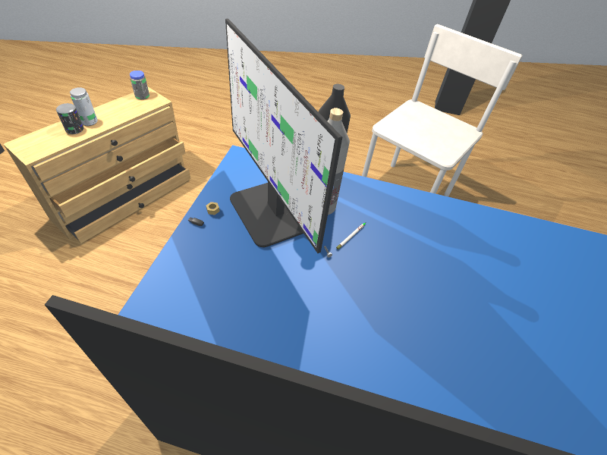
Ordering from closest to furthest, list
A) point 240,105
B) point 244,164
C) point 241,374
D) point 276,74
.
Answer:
point 241,374, point 276,74, point 240,105, point 244,164

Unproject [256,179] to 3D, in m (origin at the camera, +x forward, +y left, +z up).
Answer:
(1.181, 0.146, 0.148)

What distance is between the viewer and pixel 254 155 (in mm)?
1039

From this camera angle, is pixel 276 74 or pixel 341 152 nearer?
pixel 276 74

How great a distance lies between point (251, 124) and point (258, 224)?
263 millimetres

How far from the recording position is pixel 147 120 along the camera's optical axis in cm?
183.4

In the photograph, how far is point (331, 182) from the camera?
70.7 centimetres

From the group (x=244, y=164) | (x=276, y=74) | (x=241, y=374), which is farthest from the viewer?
(x=244, y=164)

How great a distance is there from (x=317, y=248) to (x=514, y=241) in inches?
24.47

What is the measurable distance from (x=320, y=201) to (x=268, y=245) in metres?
0.289

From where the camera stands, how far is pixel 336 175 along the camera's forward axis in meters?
0.995

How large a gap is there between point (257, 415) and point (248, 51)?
0.773 metres

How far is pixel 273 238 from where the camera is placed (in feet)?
3.343

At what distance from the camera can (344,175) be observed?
1227 mm

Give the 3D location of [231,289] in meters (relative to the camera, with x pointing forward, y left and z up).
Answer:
(0.918, 0.173, -0.148)

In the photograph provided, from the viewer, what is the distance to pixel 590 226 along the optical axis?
7.311 ft

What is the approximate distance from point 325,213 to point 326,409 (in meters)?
0.355

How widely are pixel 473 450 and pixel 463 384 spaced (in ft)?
0.754

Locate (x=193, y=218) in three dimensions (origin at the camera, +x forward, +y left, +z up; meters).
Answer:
(1.045, 0.301, 0.024)

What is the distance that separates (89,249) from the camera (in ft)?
6.026

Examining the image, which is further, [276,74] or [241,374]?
[276,74]

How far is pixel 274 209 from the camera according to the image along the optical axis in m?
1.067
